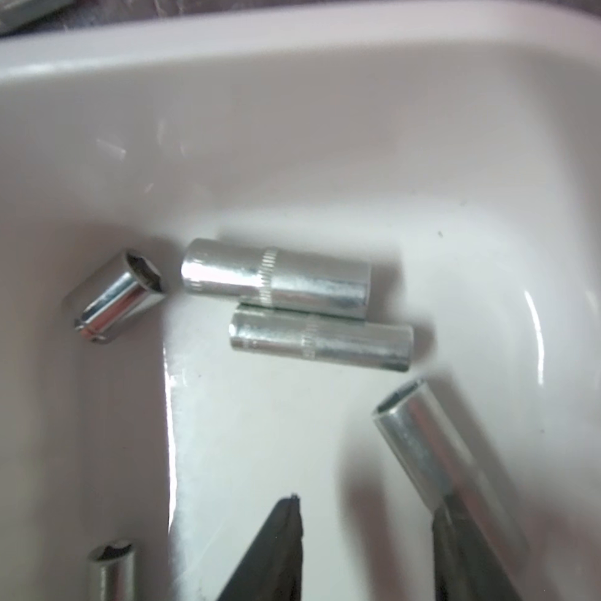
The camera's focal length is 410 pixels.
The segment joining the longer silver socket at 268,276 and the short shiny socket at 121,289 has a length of 0.039 m.
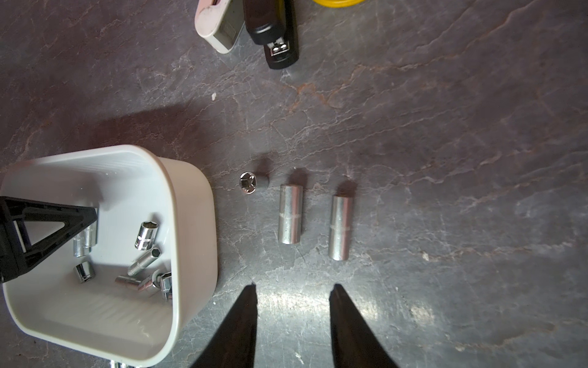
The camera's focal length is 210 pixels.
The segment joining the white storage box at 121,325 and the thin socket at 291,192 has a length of 0.212 m.
